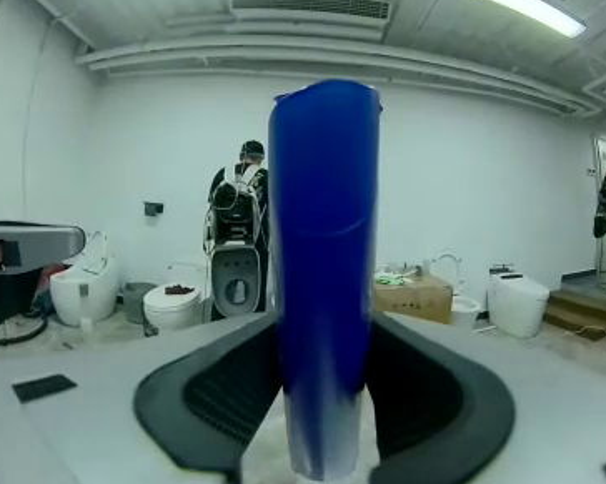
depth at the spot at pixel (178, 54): 1.86 meters
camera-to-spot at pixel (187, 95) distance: 2.25 meters
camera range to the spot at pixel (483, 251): 2.35 meters
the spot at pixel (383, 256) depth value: 2.38 meters
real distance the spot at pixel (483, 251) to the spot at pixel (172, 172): 3.38 meters
